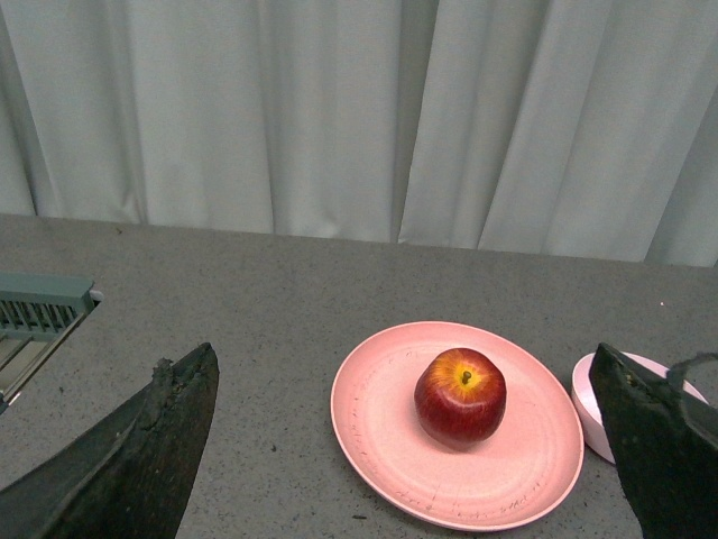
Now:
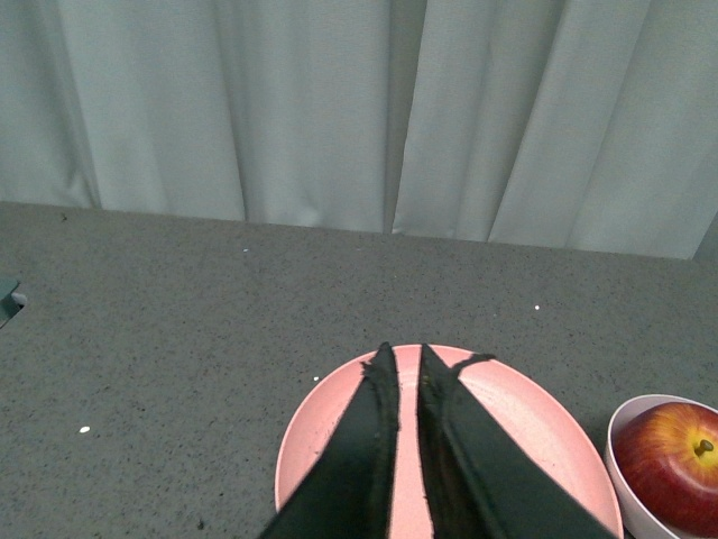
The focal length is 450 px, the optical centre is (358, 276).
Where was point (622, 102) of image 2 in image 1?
[580, 136]
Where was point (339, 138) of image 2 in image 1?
[355, 164]
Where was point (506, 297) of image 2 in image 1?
[494, 291]
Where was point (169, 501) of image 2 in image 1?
[248, 433]
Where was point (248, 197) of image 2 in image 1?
[276, 213]
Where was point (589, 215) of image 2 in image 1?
[559, 225]
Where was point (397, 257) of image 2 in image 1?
[404, 261]
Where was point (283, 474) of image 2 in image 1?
[336, 412]
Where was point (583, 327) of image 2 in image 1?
[556, 312]
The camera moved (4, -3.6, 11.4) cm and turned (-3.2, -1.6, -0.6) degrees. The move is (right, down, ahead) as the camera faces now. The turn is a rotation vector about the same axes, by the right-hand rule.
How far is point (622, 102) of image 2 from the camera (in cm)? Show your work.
In image 1: (580, 136)
Lens distortion: small
With the camera's turn undone = (580, 136) rotated by (3.2, 1.6, 0.6) degrees = (602, 108)
Parallax in x = 602 − 622 = -20 px
Pixels from centre = 602 − 358 = 244 px
Depth = (focal length × move right − pixels from centre × move ahead) ÷ parallax = (450 × 4 − 244 × 11.4) ÷ (-20) = (1800 − 2781.6) ÷ (-20) = -981.6 ÷ (-20) = 49.1 cm
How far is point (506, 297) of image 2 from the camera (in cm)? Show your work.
In image 1: (494, 291)
Lens distortion: small
With the camera's turn undone = (494, 291) rotated by (3.2, 1.6, 0.6) degrees = (508, 267)
Parallax in y = 267 − 297 = -30 px
Pixels from centre = 267 − 276 = -9 px
Depth = (focal length × move down − pixels from centre × move ahead) ÷ parallax = (450 × (-3.6) − (-9) × 11.4) ÷ (-30) = (-1620 − (-102.6)) ÷ (-30) = -1517.4 ÷ (-30) = 50.6 cm
